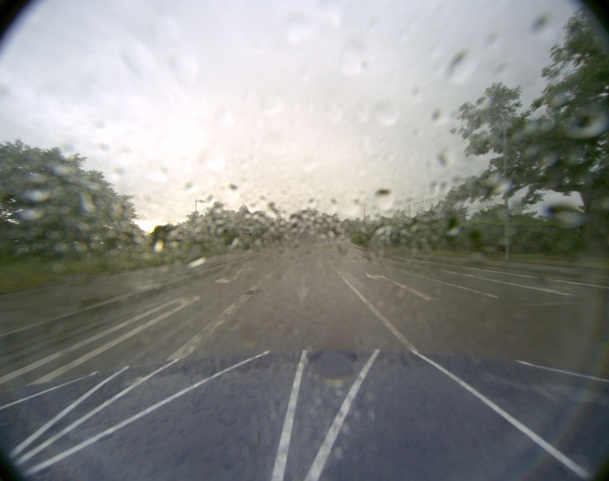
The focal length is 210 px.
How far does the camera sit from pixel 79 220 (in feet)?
48.2

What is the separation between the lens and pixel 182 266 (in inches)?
498

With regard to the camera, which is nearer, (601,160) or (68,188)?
(601,160)

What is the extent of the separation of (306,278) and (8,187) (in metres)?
17.4

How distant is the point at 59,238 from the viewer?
46.1 ft

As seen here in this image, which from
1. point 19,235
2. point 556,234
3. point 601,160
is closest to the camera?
point 601,160

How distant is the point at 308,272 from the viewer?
36.3 feet

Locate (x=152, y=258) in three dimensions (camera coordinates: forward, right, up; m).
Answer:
(12.52, -8.95, -0.91)

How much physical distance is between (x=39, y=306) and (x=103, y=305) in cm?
148

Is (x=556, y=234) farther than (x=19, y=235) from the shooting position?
Yes

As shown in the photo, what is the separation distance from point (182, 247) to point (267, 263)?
800 cm

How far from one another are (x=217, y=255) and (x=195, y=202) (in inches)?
222

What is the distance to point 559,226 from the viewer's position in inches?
891

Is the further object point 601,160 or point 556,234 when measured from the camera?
point 556,234

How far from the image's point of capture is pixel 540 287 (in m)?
6.60

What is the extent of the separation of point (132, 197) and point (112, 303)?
2681 cm

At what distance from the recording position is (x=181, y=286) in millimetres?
7700

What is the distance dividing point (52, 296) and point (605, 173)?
22.1 meters

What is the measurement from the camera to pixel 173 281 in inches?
320

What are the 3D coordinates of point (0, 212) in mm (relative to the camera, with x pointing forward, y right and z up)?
(12365, -17675, 1743)

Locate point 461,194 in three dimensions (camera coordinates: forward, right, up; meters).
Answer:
(15.45, 11.22, 3.47)

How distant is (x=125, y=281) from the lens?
26.4 ft

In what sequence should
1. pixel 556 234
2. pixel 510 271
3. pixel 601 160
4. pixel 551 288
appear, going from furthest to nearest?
pixel 556 234 > pixel 601 160 > pixel 510 271 > pixel 551 288
